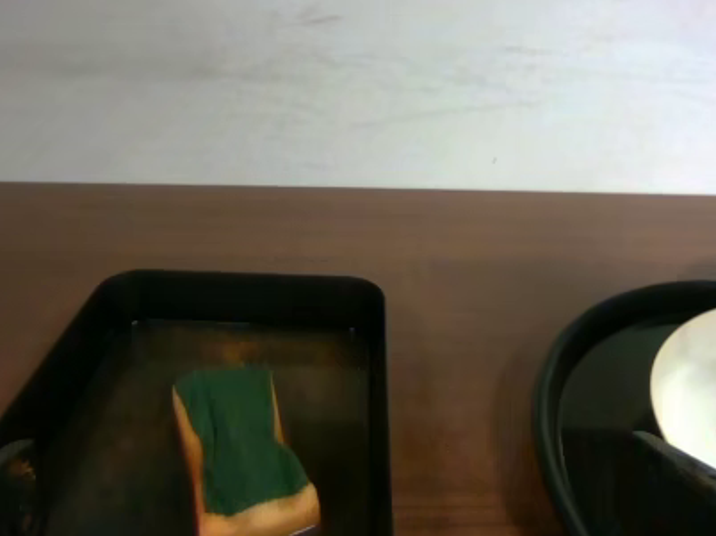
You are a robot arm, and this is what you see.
Out of the sponge at column 253, row 492 and the tray at column 665, row 522, the TCP is closer to the tray.
